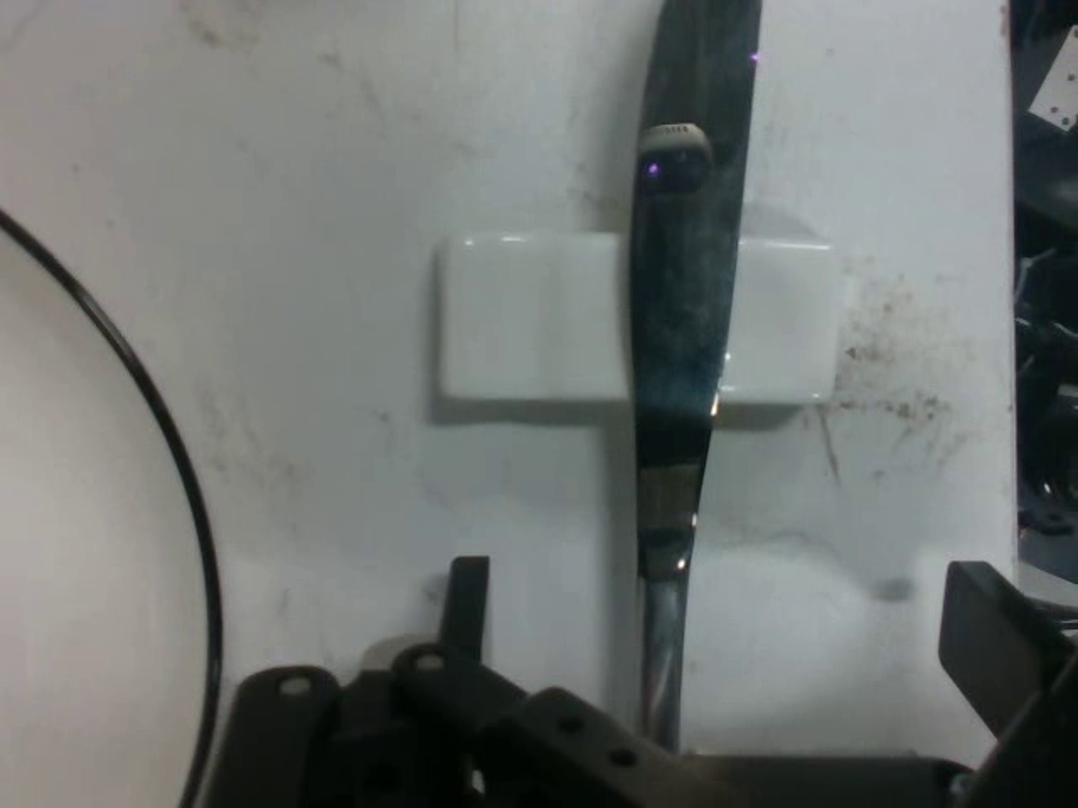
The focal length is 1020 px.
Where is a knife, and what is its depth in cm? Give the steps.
Location: (701, 74)
Edges: (634, 367), (720, 375)
Size in the image = √((720 - 634)² + (375 - 367)²) = 86 px
True size ≈ 1.6 cm
Depth = focal length × true size / size in the image = 1020 × 1.6 / 86 = 19.0 cm
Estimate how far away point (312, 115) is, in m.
0.19
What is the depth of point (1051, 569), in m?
0.64
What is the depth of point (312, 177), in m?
0.20
